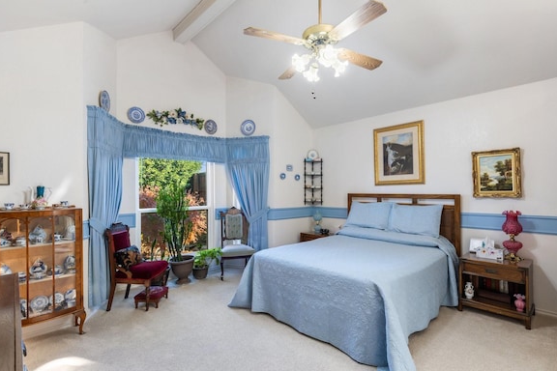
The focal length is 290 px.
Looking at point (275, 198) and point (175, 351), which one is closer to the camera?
point (175, 351)

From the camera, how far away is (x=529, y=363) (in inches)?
86.5

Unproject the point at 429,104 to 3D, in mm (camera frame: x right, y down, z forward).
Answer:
(2110, -1121, 3951)

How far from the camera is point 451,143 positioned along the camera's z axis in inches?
148

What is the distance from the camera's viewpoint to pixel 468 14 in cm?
280

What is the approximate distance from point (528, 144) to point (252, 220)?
381 cm

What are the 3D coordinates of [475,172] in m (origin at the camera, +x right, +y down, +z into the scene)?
(2.45, -0.16, 3.50)

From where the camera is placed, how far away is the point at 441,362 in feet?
7.34

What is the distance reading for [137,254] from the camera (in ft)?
11.8

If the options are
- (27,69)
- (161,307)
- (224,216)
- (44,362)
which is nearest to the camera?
(44,362)

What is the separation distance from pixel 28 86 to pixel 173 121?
1901 millimetres

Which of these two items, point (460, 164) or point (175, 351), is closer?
point (175, 351)

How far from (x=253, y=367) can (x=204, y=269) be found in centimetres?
239

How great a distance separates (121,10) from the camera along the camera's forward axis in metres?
3.24

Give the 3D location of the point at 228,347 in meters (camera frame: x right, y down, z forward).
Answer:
(-0.44, 1.44, 2.51)

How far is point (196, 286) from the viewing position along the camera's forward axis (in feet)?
13.4

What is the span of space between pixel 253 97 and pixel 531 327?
4.71 m

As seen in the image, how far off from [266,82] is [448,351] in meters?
4.34

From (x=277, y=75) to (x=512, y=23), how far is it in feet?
9.67

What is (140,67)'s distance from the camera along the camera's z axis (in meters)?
4.25

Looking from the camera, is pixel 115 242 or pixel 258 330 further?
pixel 115 242

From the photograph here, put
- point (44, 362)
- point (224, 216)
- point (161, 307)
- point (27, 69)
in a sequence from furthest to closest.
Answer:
point (224, 216)
point (161, 307)
point (27, 69)
point (44, 362)

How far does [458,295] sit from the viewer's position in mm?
3179
